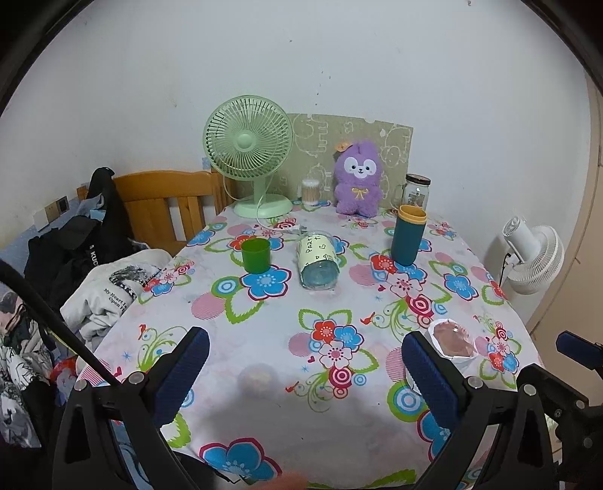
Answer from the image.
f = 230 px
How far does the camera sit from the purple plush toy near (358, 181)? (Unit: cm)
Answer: 60.1
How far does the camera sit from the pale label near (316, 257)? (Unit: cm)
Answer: 33.9
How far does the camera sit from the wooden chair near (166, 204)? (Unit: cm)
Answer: 78.4
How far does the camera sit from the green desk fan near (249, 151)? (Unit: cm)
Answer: 47.7
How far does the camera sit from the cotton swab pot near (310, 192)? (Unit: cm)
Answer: 68.9
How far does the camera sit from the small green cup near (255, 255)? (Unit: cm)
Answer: 38.3
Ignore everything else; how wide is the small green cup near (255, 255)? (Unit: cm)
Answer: 4.9
